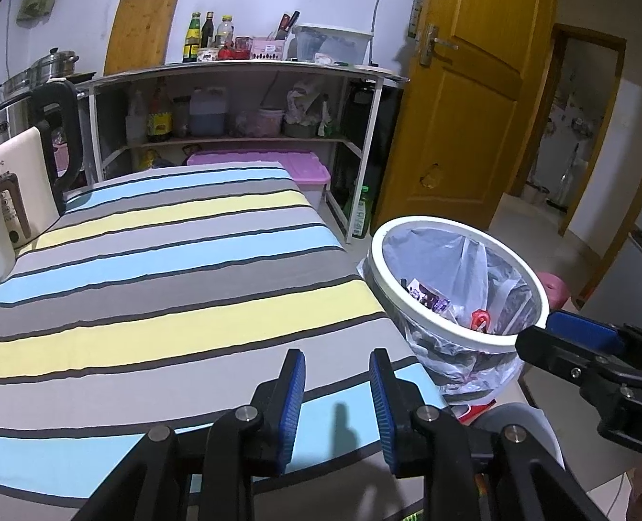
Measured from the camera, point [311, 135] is one hundred twenty-two centimetres away.
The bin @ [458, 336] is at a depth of twenty-four centimetres.
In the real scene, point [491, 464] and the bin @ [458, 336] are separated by twenty centimetres, point to point.
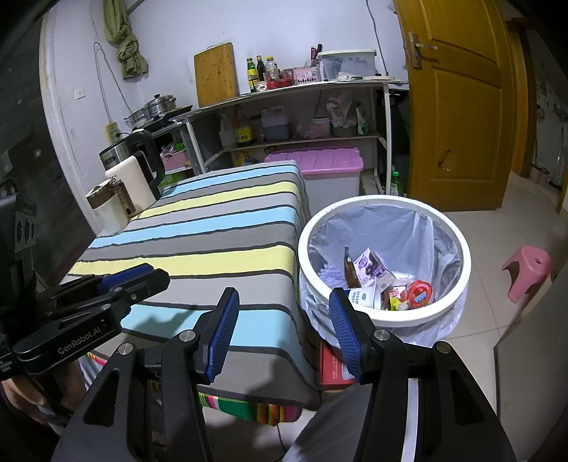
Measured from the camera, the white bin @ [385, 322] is eighteen centimetres away.
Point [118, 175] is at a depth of forty-five centimetres.
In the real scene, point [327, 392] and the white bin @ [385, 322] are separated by thirty-one centimetres, point to point.
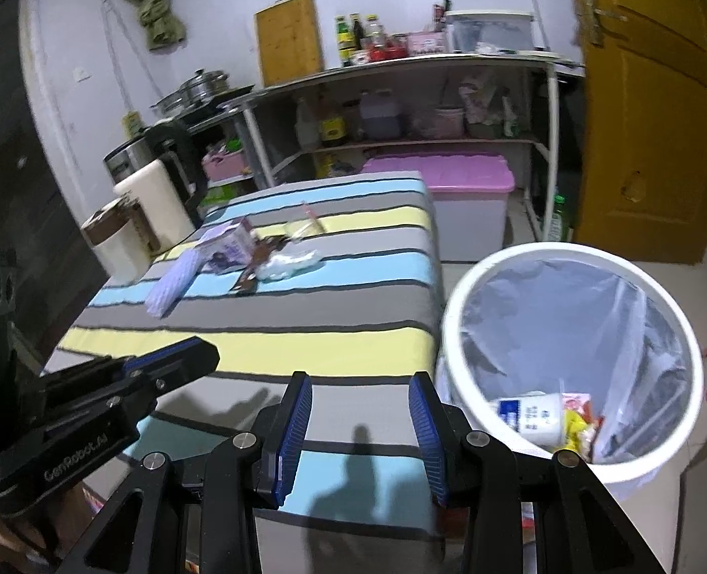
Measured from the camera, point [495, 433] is fifteen centimetres away.
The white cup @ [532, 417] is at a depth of twenty-one centimetres.
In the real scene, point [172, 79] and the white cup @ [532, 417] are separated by two hundred five centimetres, point to point.
